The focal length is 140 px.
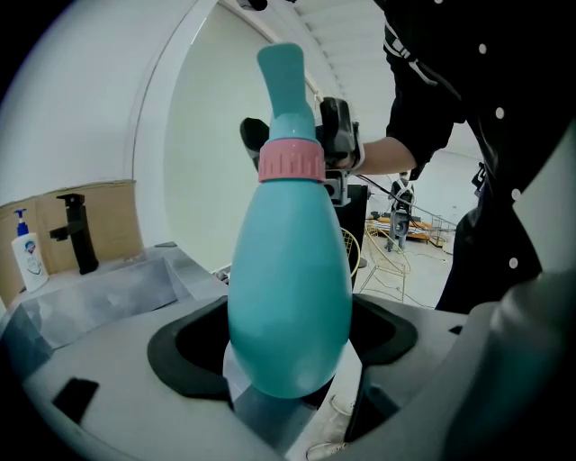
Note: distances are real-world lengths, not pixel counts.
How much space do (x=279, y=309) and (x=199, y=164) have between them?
2.586ft

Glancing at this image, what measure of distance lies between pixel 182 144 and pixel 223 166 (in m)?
0.256

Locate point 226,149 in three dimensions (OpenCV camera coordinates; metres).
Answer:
(-0.368, -0.464, 0.694)

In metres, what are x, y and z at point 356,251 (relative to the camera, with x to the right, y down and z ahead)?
(0.504, 0.172, 0.935)

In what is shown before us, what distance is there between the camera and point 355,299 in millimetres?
81

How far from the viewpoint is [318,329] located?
60mm

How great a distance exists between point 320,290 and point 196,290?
20.4 cm

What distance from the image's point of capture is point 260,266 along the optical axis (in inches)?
2.55

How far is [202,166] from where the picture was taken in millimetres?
601

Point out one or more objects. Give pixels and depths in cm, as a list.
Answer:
- teal spray bottle [289,296]: 6.0 cm
- pink collar [291,162]: 6.7 cm

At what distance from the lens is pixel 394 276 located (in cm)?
148.6

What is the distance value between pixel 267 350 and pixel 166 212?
0.723m

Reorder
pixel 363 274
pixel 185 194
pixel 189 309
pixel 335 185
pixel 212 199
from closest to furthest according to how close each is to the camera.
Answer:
pixel 189 309 < pixel 335 185 < pixel 185 194 < pixel 212 199 < pixel 363 274

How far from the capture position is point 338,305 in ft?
0.218

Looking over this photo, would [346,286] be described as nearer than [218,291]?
Yes

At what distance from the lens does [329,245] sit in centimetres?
7.0

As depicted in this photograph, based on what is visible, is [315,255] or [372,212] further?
[372,212]

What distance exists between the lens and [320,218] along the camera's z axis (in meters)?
0.070
